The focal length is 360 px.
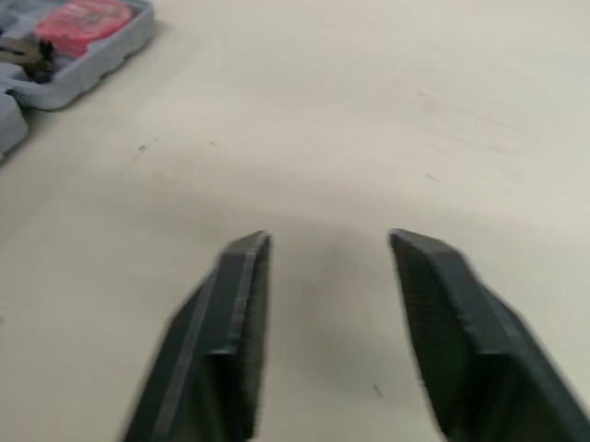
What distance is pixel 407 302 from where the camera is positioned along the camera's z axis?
3.33 inches

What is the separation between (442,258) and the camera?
0.242 feet

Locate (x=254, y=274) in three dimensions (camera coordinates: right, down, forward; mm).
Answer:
(-8, 10, 72)

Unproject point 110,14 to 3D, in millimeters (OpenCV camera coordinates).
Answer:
(-130, -148, 250)

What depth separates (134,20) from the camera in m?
0.246

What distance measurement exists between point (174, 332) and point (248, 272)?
17mm

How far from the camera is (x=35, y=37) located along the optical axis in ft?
0.789

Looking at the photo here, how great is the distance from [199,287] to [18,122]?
0.189 m

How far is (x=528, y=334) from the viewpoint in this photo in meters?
0.065

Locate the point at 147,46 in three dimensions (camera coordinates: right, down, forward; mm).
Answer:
(-109, -132, 265)

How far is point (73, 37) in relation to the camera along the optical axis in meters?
0.234

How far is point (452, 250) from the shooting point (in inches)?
3.01

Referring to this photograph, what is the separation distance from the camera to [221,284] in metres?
0.069

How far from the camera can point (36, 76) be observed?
0.723 feet

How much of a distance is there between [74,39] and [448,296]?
27.8cm
